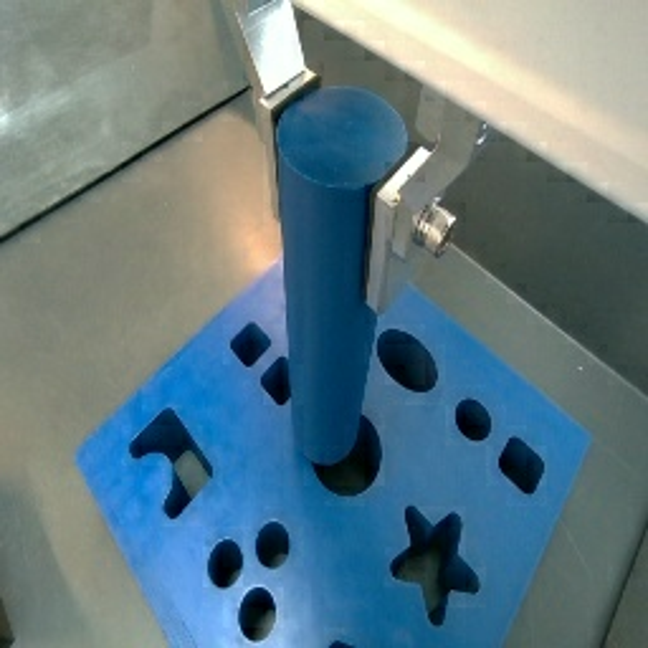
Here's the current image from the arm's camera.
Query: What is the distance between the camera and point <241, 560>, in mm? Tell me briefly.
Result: In camera coordinates, point <241, 560> has a depth of 230 millimeters.
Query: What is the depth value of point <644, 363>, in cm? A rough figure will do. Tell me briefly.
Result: The z-distance from the camera to point <644, 363> is 31 centimeters.
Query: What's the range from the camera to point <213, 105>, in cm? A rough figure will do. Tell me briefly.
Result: The range from the camera to point <213, 105> is 51 centimeters.
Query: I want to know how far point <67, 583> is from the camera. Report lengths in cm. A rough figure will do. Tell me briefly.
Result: From where the picture was taken, point <67, 583> is about 25 centimeters away.
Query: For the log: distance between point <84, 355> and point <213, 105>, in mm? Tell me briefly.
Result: The segment joining point <84, 355> and point <213, 105> has a length of 299 millimeters.
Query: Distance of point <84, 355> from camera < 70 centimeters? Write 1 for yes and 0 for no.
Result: 1
